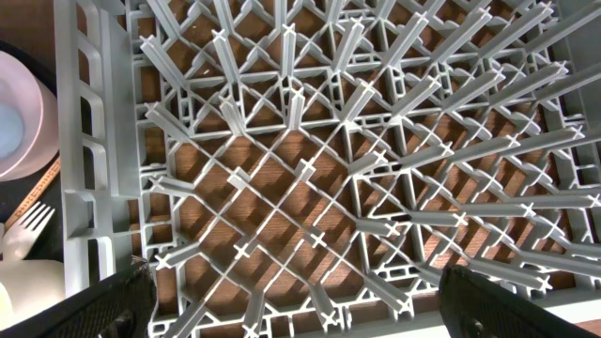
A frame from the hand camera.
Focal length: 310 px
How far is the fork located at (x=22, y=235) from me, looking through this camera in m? The camera is 0.276 meters from the fork located at (x=22, y=235).
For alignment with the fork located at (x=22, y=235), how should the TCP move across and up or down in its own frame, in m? Aligning the claw with the fork located at (x=22, y=235) in gripper coordinates takes 0.253 meters to the left and 0.099 meters down.
